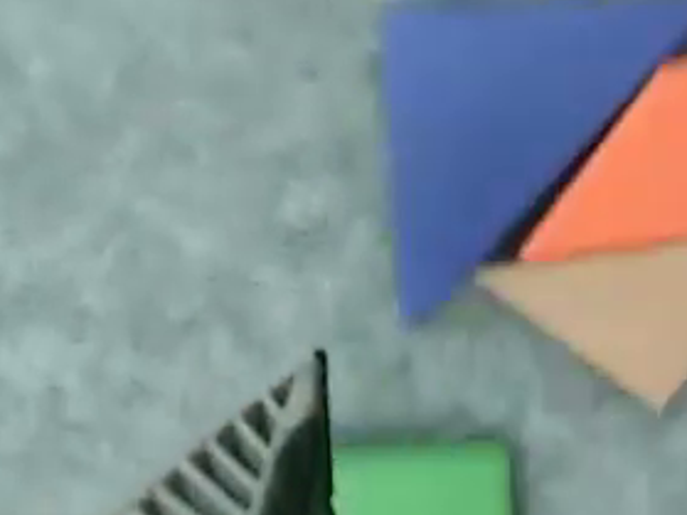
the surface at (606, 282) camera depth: 16cm
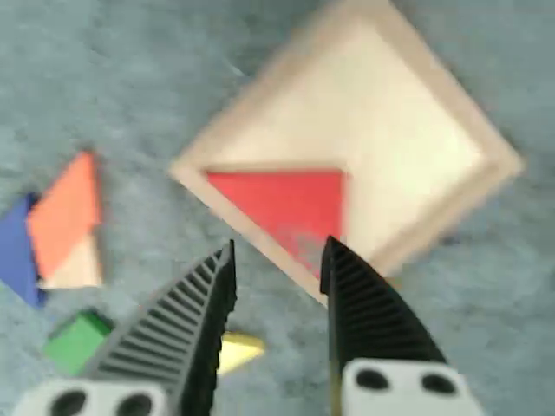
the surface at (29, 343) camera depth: 23cm
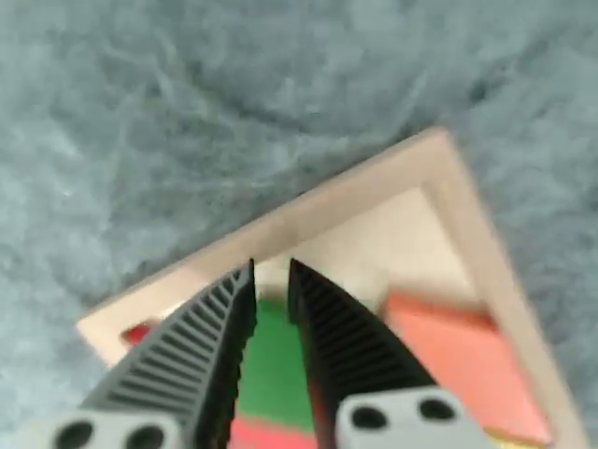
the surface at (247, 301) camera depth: 11cm
